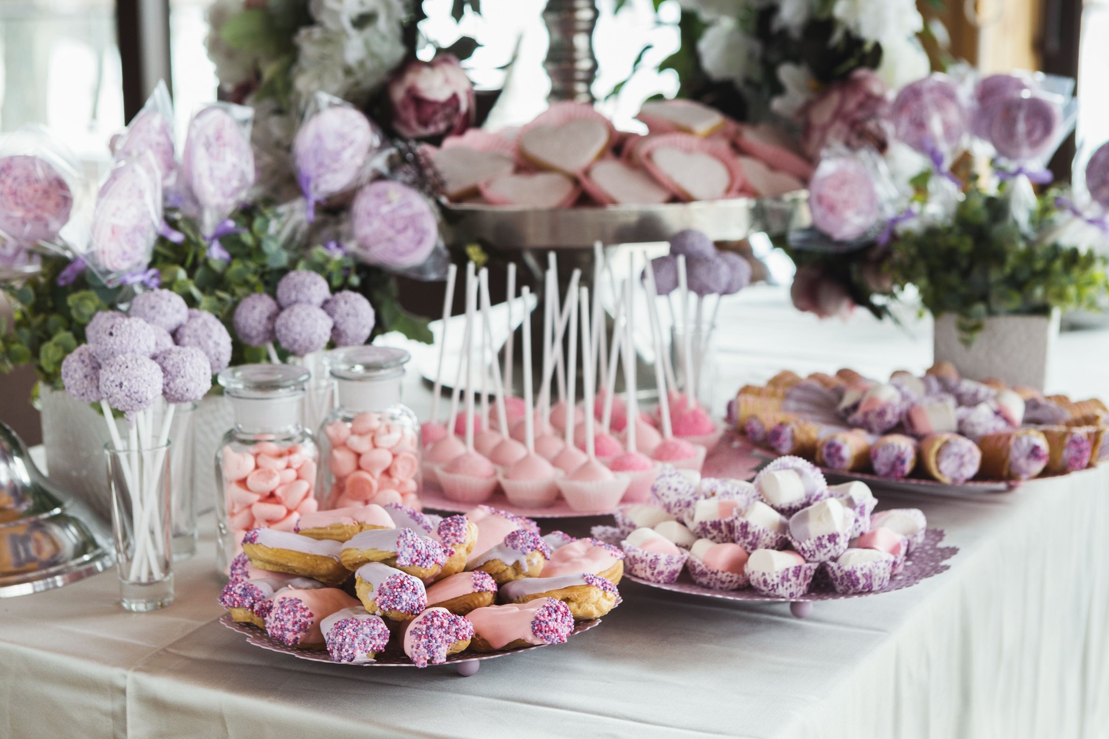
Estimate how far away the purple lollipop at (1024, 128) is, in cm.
222.1
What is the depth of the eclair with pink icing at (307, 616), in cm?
150.7
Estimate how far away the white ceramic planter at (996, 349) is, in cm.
226.3
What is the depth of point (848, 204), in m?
2.246
